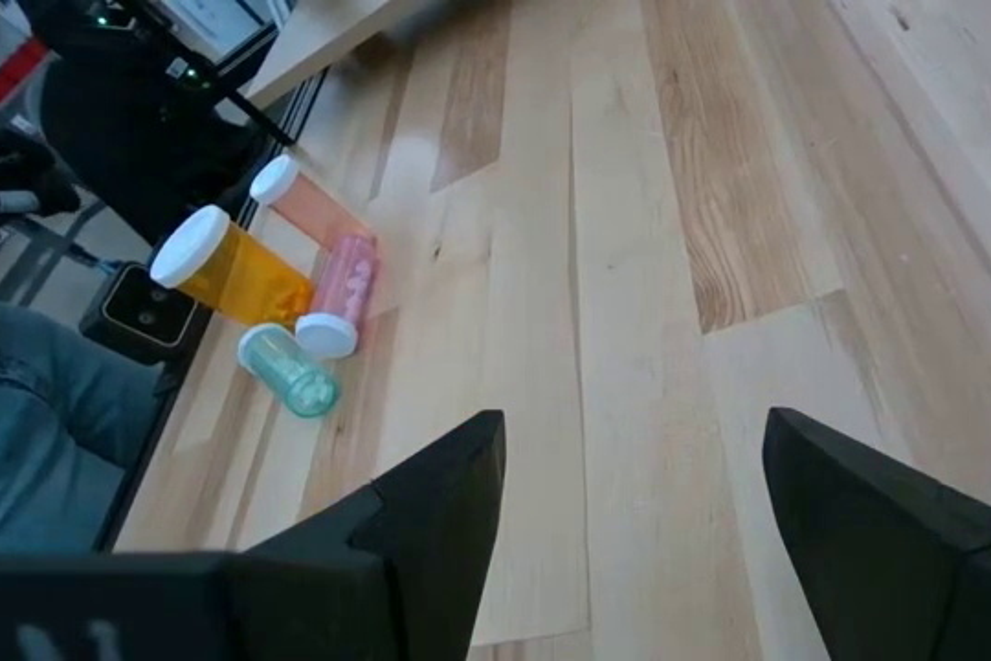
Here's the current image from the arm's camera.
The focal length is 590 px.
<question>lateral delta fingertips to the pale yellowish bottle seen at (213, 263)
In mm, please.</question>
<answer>left 183 mm</answer>
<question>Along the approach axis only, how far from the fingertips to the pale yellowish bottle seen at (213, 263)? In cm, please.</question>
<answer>approx. 17.4 cm</answer>
